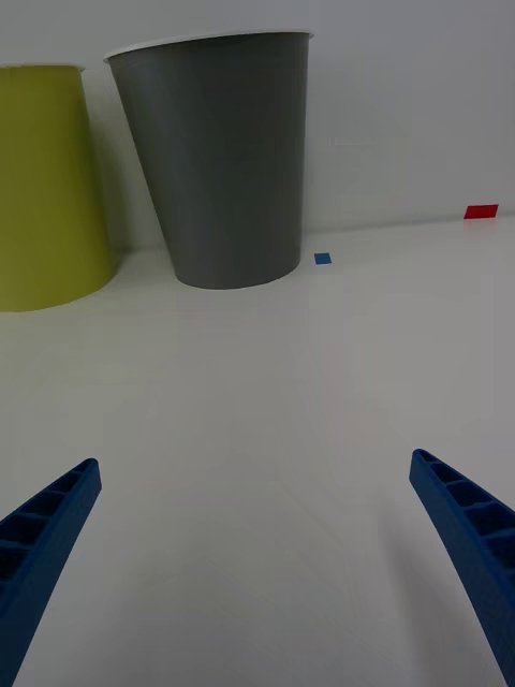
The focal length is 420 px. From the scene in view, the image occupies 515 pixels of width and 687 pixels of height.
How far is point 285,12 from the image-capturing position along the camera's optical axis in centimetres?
47.4

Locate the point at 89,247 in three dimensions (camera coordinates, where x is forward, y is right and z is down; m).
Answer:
(0.480, -0.191, -0.111)

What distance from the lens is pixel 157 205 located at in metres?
0.45

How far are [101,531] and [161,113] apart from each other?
339 millimetres

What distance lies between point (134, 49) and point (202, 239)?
0.17 m

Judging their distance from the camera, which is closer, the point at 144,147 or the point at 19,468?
the point at 19,468

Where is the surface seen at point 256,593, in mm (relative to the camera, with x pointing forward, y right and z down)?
(183, 0, 109)

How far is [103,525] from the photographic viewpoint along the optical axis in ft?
0.72

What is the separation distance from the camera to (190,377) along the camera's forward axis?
329mm

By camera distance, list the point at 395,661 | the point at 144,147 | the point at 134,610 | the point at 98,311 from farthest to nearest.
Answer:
the point at 98,311
the point at 144,147
the point at 134,610
the point at 395,661

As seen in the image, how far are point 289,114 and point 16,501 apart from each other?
383 mm

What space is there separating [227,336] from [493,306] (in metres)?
0.24

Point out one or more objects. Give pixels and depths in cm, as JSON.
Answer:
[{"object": "gray bin", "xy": [225, 162], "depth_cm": 39.0}, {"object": "light green bin", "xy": [44, 189], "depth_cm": 41.7}]

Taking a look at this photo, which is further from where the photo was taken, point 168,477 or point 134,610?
point 168,477

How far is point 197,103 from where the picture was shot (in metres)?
0.36

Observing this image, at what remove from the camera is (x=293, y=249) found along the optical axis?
48.5 cm

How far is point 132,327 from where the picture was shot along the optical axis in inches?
16.18

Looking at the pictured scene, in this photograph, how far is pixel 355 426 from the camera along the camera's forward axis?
0.26 m
